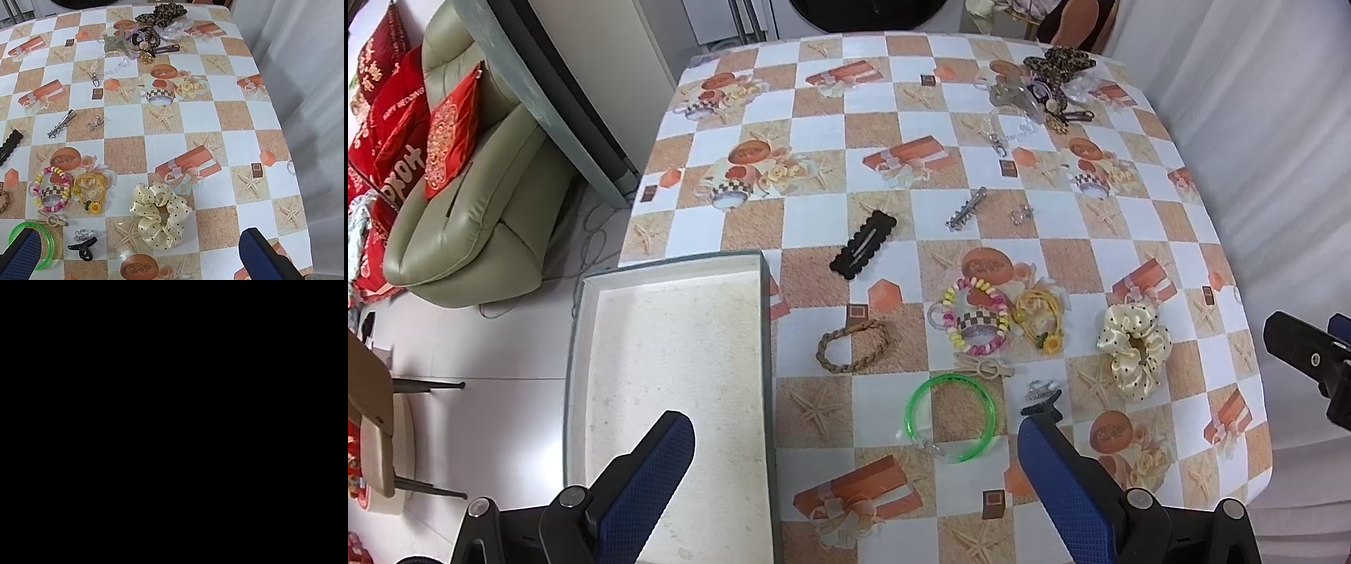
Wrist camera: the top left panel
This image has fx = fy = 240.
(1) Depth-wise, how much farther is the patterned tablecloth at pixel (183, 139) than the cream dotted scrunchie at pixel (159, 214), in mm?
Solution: 73 millimeters
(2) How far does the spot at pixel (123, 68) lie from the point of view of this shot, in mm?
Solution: 445 millimeters
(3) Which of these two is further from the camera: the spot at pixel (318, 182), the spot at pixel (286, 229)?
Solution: The spot at pixel (318, 182)
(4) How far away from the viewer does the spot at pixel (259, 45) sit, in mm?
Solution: 708 millimeters
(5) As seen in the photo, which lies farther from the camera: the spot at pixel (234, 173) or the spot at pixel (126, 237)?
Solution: The spot at pixel (234, 173)
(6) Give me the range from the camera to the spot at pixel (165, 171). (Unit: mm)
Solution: 360 millimeters
